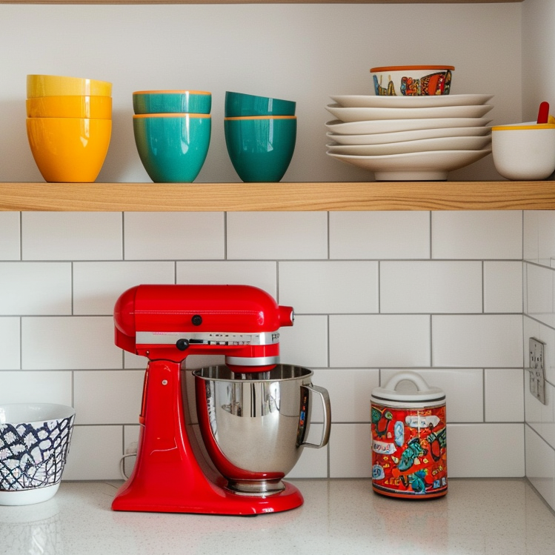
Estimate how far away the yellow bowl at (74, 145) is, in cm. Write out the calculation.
Opposite edges: (27, 136), (110, 136)
True size ≈ 13.9 cm
Size in pixels = 110 - 27 = 83 px
Focal length ≈ 880 px
Distance from the camera = focal length · true size / size in pixels = 880 · 13.9 / 83 = 147.4 cm
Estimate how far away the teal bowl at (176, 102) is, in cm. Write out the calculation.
Opposite edges: (132, 102), (211, 102)
True size ≈ 13.0 cm
Size in pixels = 211 - 132 = 79 px
Distance from the camera = focal length · true size / size in pixels = 880 · 13.0 / 79 = 144.8 cm
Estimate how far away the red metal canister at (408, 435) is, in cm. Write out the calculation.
Opposite edges: (407, 371), (410, 499)
True size ≈ 22.9 cm
Size in pixels = √((410 - 407)² + (499 - 371)²) = 128 px
Distance from the camera = focal length · true size / size in pixels = 880 · 22.9 / 128 = 157.4 cm
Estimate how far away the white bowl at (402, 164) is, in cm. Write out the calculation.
Opposite edges: (331, 156), (491, 146)
True size ≈ 26.9 cm
Size in pixels = √((491 - 331)² + (156 - 146)²) = 160 px
Distance from the camera = focal length · true size / size in pixels = 880 · 26.9 / 160 = 147.9 cm
